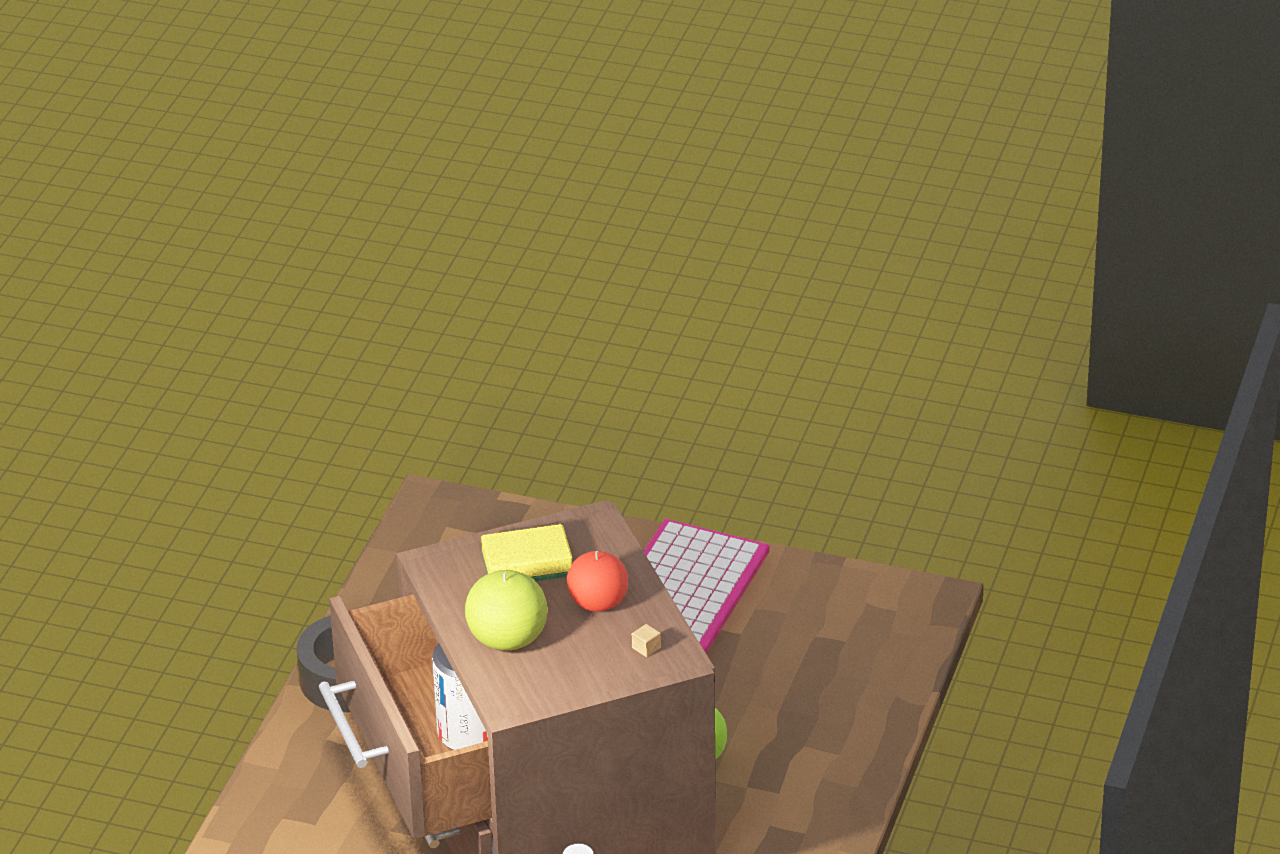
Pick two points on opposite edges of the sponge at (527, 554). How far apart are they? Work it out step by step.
Real size ~ 8.9 cm
Edges: (484, 561), (569, 549)
Size in pixels = sqrt((569 - 484)**2 + (561 - 549)**2) = 86 px
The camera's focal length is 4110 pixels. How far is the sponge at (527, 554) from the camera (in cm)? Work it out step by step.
Distance = focal length * real size / size in pixels = 4110 * 8.9 / 86 = 425.3 cm
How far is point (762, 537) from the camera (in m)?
5.74
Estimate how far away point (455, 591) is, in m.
4.23
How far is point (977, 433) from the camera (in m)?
5.92
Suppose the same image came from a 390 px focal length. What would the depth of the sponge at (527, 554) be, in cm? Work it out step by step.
Distance = focal length * real size / size in pixels = 390 * 8.9 / 86 = 40.4 cm
